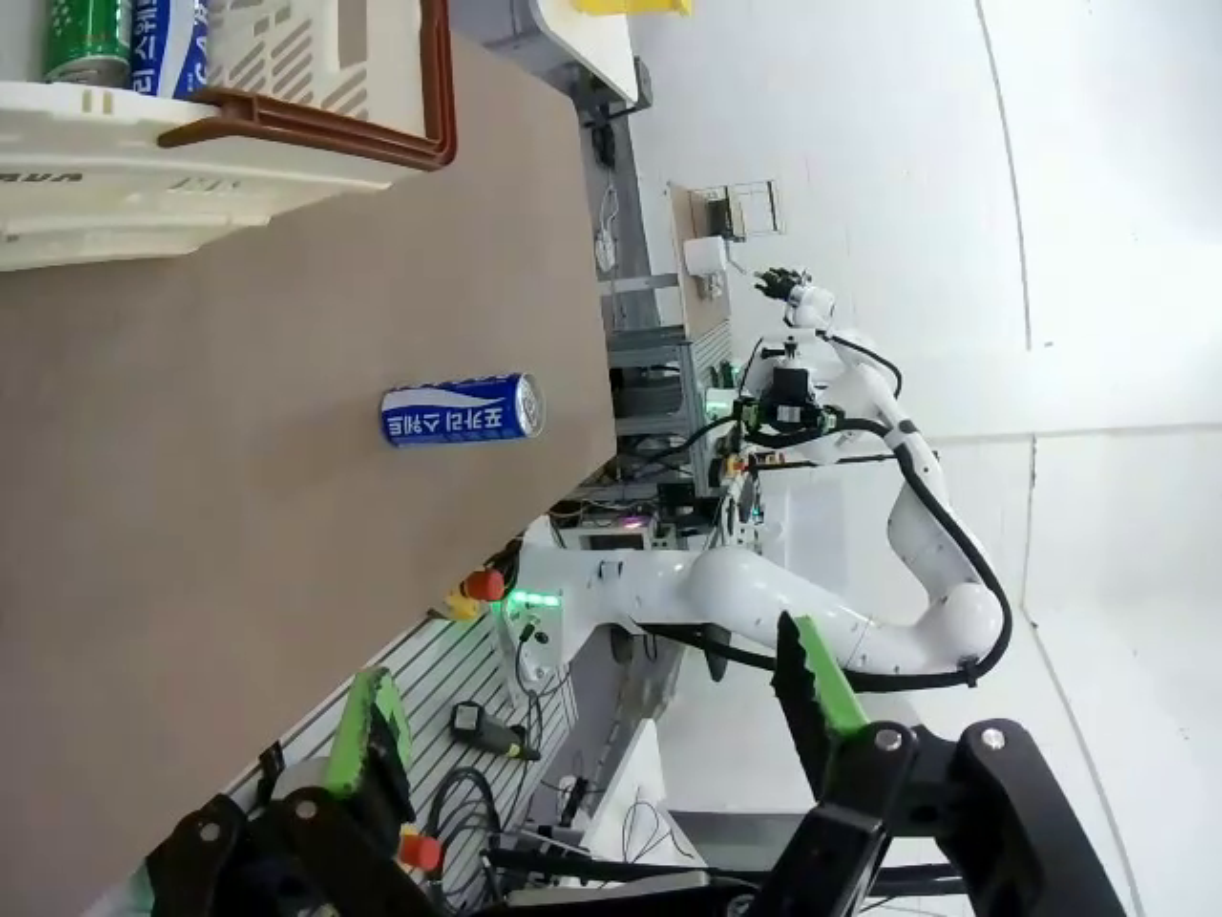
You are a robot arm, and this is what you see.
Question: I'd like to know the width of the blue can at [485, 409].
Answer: ~0.049m

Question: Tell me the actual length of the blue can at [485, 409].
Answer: ~0.137m

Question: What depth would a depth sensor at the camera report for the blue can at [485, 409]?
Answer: ~0.535m

